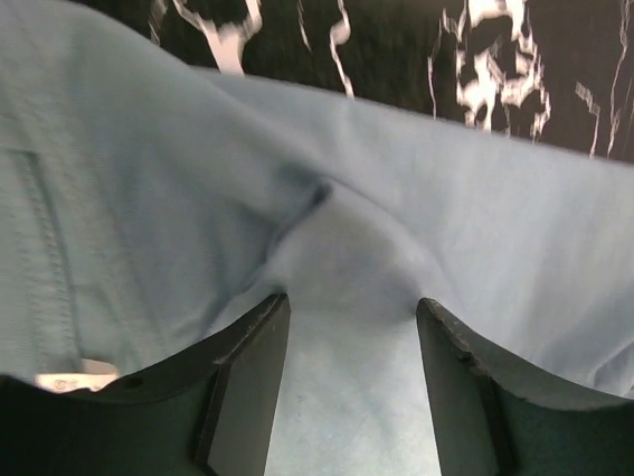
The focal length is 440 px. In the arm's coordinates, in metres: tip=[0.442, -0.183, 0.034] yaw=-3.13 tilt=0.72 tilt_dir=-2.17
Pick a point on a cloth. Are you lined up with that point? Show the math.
Cloth: pixel (172, 193)
Spot straight below the gripper: (332, 293)
Gap right in the picture ≈ -0.051 m
Gap up in the picture ≈ 0.040 m
Picture right, in the arm's axes = (cos(yaw), sin(yaw)) = (cos(-3.13), sin(-3.13)) = (-1.000, -0.012)
Picture up, in the arm's axes = (-sin(yaw), cos(yaw)) = (0.012, -1.000)
Move = gap right × picture right + gap up × picture up = -0.051 × (-1.000, -0.012) + 0.040 × (0.012, -1.000) = (0.051, -0.039) m
Goal = tip + move = (0.442, -0.183) + (0.051, -0.039) = (0.493, -0.222) m
Length of the move = √(0.051² + (-0.039)²) = 0.064 m
Lined up (within 0.02 m)? 0.064 ≥ 0.02, so no
